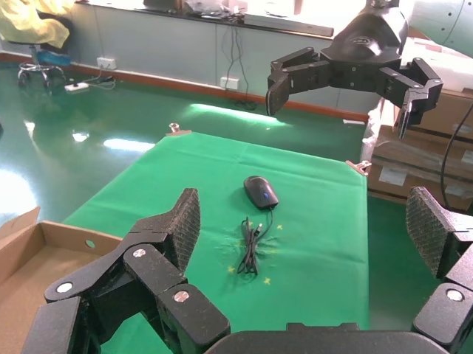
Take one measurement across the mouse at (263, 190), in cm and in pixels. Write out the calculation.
Actual size ≈ 5.7 cm
Endpoints: (250, 198), (271, 186)
Size in the image = √((271 - 250)² + (198 - 186)²) = 24 px
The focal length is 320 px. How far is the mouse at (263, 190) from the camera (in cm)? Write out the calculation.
Distance = focal length · actual size / size in the image = 320 · 5.7 / 24 = 76.0 cm
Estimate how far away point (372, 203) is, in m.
1.983
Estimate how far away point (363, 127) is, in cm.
284.8
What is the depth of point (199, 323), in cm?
7.7
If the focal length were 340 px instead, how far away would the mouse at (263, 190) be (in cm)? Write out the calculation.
Distance = focal length · actual size / size in the image = 340 · 5.7 / 24 = 80.8 cm
